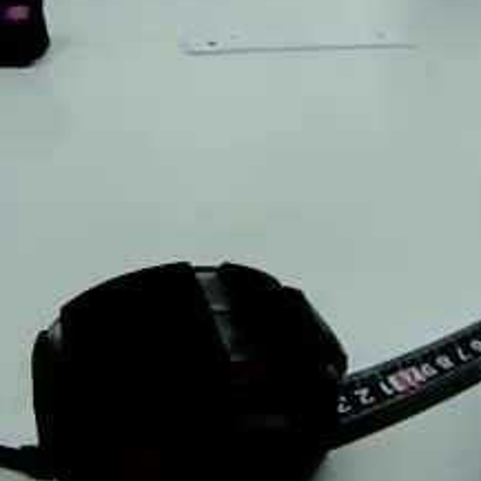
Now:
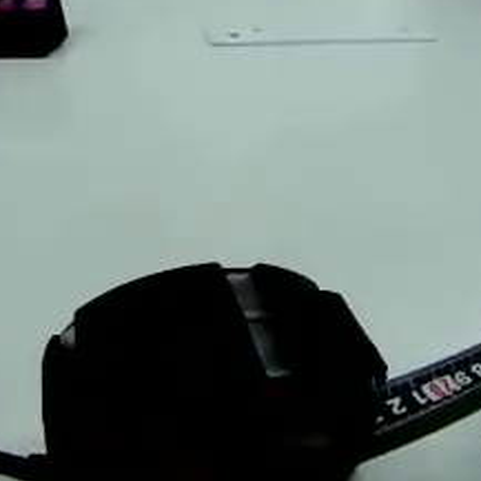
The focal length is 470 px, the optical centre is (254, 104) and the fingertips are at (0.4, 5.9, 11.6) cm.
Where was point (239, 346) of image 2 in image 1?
[207, 337]
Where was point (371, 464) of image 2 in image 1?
[341, 451]
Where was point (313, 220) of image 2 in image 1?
[287, 223]
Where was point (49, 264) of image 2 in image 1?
[34, 266]
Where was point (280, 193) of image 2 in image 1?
[255, 197]
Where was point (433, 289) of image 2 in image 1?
[402, 288]
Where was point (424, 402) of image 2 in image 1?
[390, 392]
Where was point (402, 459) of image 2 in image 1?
[371, 447]
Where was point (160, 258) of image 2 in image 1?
[137, 258]
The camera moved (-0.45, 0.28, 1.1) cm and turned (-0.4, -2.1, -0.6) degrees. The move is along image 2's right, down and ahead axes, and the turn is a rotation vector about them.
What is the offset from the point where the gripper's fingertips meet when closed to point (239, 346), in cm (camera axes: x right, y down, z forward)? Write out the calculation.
Same point in image 1: (207, 337)
Lens distortion: too large to triangulate
Depth by eye ≈ 7.8 cm
Right of the camera ≈ -0.3 cm
Down from the camera ≈ 4.5 cm
Offset = (right, down, depth) - fingertips = (-0.3, 4.5, 7.8) - (0.4, 5.9, 11.6) = (-0.7, -1.4, -3.8) cm
If I closed now, would that point be between the fingertips? maybe
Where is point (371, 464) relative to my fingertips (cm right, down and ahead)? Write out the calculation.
Same point in image 1: (341, 451)
Lens distortion: too large to triangulate
Depth by eye ≈ 12.2 cm
Right of the camera ≈ 4.0 cm
Down from the camera ≈ 12.3 cm
Offset = (right, down, depth) - fingertips = (4.0, 12.3, 12.2) - (0.4, 5.9, 11.6) = (3.6, 6.4, 0.6) cm
If I closed now, would that point be between the fingertips? no
